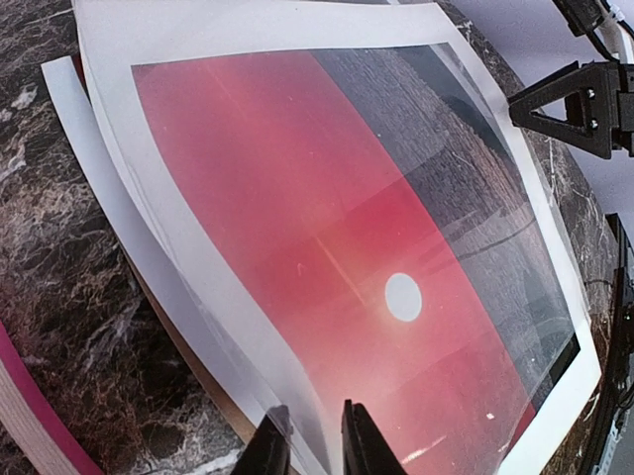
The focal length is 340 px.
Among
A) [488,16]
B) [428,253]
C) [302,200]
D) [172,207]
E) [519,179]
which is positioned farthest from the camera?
[488,16]

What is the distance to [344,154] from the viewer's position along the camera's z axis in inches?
7.08

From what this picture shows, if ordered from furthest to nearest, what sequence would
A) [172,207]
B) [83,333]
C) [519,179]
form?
[519,179], [172,207], [83,333]

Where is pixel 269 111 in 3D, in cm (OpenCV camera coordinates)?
(-2.0, -6.6, 16.8)

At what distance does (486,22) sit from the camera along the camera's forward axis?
36.0 cm

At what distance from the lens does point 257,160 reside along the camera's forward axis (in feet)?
0.515

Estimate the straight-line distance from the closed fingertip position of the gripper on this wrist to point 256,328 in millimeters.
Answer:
53

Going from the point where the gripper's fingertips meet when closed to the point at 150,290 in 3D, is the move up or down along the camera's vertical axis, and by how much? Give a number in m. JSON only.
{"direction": "up", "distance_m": 0.033}

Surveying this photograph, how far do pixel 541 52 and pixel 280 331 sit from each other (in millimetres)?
501

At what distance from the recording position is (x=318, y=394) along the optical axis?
0.139 meters

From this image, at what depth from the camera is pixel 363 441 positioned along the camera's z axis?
68mm

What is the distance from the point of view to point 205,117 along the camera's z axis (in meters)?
0.152

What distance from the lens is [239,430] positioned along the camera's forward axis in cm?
12.4

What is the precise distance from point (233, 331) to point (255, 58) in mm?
146

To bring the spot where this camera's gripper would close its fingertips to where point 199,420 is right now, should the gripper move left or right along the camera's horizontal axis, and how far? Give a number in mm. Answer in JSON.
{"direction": "left", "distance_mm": 47}

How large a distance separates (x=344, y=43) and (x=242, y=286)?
7.07 inches

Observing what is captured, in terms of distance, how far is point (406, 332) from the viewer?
16.6 centimetres

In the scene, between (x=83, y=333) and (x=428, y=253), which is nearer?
(x=83, y=333)

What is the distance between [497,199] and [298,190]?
0.166 metres

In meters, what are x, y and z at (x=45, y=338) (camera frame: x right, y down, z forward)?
(-0.104, 0.040, 0.102)

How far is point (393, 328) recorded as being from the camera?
163mm

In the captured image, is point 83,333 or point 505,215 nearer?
point 83,333

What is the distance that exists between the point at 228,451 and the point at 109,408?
0.052m

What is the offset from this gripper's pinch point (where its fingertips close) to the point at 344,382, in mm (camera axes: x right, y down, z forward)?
(14, 12, 53)

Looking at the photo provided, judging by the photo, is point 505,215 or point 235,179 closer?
point 235,179

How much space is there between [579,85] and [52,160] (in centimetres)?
30.7

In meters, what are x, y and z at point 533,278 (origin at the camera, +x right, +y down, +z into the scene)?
(0.179, 0.032, 0.229)
